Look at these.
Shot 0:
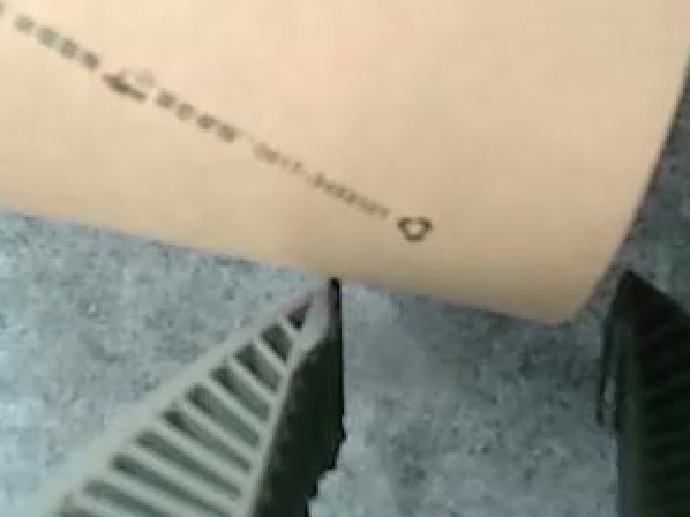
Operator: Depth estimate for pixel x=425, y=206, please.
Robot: 0.100 m
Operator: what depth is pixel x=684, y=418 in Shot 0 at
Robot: 0.103 m
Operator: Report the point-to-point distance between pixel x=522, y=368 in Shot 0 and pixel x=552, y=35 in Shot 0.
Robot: 0.070 m
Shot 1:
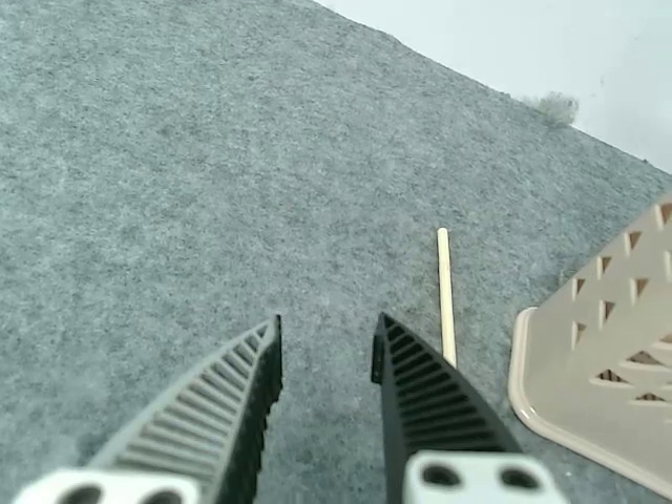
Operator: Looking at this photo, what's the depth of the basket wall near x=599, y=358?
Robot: 0.181 m
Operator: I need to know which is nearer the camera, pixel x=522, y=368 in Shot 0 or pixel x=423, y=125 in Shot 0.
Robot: pixel x=423, y=125 in Shot 0
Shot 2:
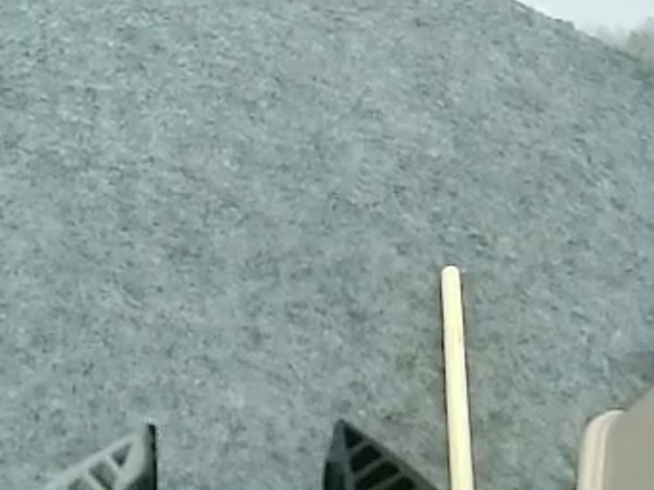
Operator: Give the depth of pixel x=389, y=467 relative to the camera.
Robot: 0.117 m
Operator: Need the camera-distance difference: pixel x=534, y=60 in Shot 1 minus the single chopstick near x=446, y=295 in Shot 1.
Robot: 0.115 m
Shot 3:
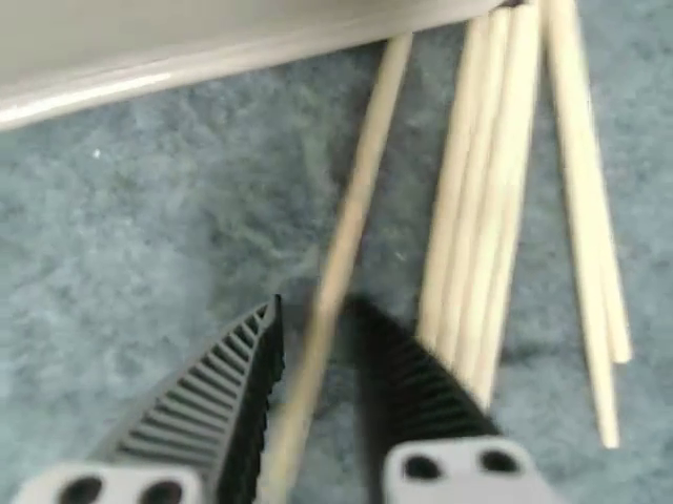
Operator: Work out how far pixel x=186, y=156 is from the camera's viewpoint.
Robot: 0.122 m
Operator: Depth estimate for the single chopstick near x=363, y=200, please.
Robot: 0.125 m
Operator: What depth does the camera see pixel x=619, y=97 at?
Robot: 0.131 m
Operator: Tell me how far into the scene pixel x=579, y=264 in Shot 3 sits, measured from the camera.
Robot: 0.131 m
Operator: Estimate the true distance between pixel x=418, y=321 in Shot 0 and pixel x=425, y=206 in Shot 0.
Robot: 0.057 m
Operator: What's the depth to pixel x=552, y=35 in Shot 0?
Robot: 0.094 m
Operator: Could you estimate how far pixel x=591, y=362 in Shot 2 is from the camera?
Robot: 0.280 m
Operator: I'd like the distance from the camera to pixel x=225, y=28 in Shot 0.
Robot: 0.093 m
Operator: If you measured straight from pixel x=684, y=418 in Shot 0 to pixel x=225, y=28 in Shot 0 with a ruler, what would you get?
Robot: 0.058 m
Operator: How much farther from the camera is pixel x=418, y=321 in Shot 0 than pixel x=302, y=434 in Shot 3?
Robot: 0.030 m
